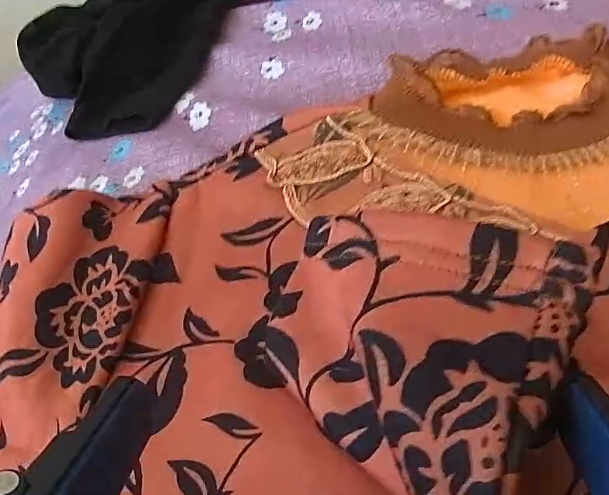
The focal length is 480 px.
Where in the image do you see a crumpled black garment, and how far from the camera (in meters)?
(153, 12), 0.385 meters

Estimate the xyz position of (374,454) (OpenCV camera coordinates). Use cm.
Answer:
(1.7, 5.4, 11.5)

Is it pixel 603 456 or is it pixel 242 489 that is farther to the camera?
pixel 242 489

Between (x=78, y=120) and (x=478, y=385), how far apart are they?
39.7cm

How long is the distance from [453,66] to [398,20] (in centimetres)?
10.3

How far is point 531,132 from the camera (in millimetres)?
198

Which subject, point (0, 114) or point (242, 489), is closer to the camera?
point (242, 489)

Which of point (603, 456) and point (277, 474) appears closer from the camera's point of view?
point (603, 456)

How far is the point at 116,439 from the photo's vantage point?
0.304 ft

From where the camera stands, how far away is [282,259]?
20.6 centimetres

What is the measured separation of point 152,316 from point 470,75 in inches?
7.95

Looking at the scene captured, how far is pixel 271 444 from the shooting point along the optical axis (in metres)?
0.148

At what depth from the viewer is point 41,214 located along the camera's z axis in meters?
0.242

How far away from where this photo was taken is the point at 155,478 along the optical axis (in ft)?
0.501

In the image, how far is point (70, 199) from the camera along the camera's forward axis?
0.247m

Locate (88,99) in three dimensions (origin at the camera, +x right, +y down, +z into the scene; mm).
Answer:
(-196, -130, 382)

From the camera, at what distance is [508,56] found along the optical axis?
0.257 meters

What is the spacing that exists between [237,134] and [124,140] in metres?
0.115
